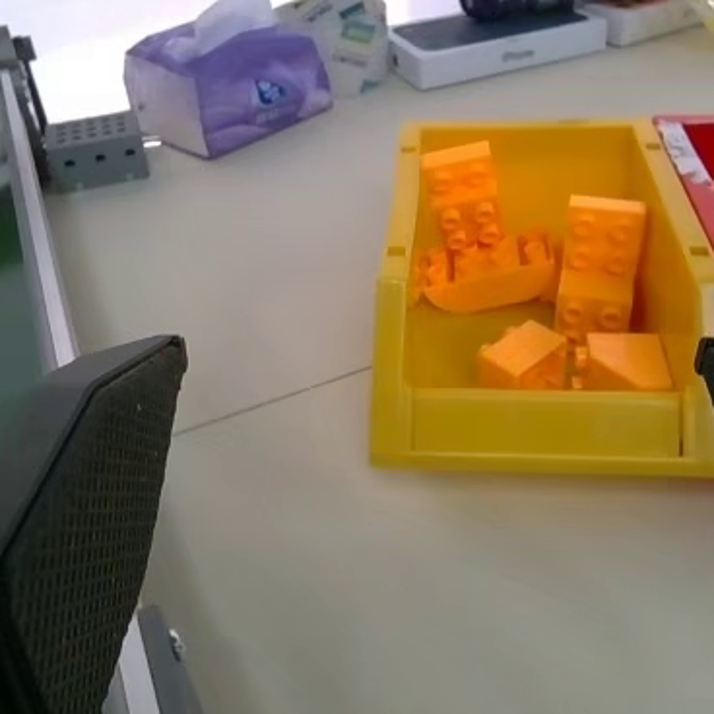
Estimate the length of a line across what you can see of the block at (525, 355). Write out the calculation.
Real size ≈ 3.4 cm
Endpoints: (478, 355), (565, 355)
Apparent size = 565 - 478 = 87 px
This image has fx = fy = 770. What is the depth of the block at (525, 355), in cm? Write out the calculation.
Distance = focal length × real size / apparent size = 770 × 3.4 / 87 = 30.1 cm
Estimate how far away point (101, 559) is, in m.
0.074
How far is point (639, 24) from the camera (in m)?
0.653
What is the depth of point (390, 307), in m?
0.268
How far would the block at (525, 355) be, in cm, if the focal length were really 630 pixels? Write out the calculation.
Distance = focal length × real size / apparent size = 630 × 3.4 / 87 = 24.6 cm
